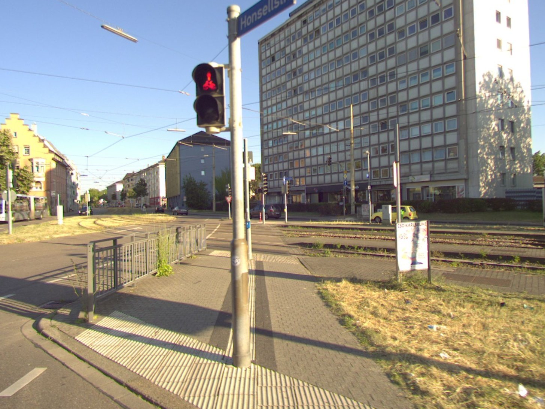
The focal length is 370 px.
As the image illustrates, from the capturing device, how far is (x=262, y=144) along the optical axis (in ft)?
228

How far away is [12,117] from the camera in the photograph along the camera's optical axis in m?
73.6

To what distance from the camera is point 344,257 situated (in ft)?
34.0

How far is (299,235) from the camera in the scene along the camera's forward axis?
1934 centimetres

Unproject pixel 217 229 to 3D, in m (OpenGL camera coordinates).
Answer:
(-3.64, -1.58, -24.60)

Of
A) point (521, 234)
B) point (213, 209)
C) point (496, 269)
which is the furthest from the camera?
point (213, 209)

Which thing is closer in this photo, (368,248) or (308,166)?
(368,248)

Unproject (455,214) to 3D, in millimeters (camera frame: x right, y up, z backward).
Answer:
(16151, -863, -33732)

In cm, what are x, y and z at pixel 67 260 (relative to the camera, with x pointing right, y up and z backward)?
(-586, -157, -1052)

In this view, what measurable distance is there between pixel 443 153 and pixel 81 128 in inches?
1420

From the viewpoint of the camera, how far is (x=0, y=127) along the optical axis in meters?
72.7

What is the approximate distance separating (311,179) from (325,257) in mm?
48514

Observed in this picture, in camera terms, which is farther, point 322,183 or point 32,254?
point 322,183

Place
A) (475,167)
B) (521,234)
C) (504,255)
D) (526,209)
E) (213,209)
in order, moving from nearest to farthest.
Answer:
(504,255)
(521,234)
(526,209)
(475,167)
(213,209)

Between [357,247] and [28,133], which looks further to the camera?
[28,133]

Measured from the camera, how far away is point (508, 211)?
107ft

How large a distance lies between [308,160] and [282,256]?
1920 inches

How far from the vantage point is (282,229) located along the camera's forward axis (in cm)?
2328

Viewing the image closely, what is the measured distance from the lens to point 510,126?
43.8 meters

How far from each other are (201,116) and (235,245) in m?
11.8

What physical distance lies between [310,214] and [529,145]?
1082 inches

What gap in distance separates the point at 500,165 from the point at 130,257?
4236 cm

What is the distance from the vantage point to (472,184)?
39382 mm
